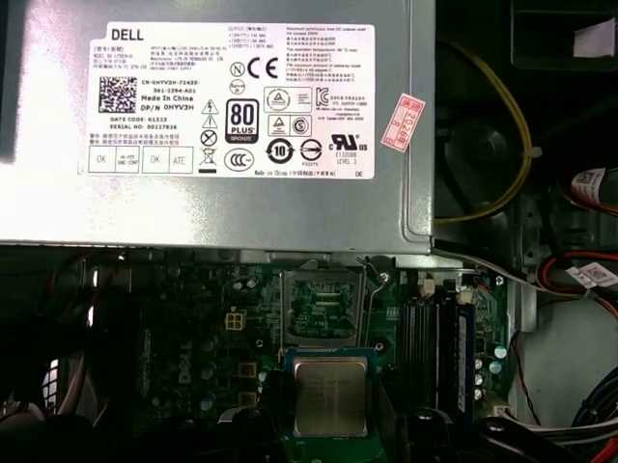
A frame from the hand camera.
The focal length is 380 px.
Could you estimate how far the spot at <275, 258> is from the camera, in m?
It's roughly 0.243 m from the lens.

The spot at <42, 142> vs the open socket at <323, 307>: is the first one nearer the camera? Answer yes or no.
Yes.

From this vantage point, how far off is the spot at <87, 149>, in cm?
Estimated at 10.2 cm.

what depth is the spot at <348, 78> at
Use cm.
Its depth is about 10.2 cm.

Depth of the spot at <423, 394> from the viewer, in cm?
The camera is 23.3 cm from the spot at <423, 394>.

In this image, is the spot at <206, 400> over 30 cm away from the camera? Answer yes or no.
No.

